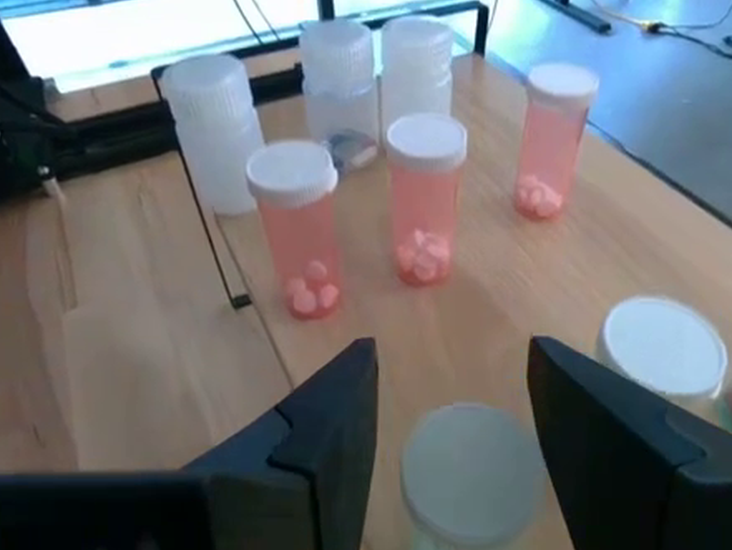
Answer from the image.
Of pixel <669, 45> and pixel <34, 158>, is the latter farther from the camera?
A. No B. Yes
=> A
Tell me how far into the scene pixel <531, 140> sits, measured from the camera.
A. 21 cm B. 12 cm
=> A
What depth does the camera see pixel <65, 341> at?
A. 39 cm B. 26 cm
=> A
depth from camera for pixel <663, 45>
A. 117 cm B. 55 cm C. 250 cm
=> C
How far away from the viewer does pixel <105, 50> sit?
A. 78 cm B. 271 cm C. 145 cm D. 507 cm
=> B
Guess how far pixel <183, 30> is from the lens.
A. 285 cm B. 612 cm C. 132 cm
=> A
